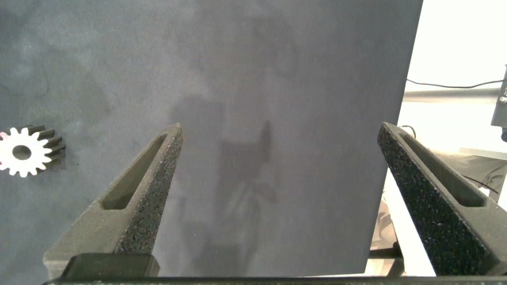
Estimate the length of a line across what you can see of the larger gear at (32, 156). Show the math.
Physical size: about 4.9 cm
Endpoints: (32, 126), (32, 174)
Size in pixels = 174 - 126 = 48 px
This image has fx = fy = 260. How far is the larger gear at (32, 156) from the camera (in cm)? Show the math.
Distance = focal length * physical size / size in pixels = 260 * 4.9 / 48 = 26.5 cm
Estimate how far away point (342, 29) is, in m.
0.34
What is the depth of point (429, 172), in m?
0.09
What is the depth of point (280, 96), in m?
0.34
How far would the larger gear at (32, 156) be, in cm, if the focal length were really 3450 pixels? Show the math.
Distance = focal length * physical size / size in pixels = 3450 * 4.9 / 48 = 352.2 cm
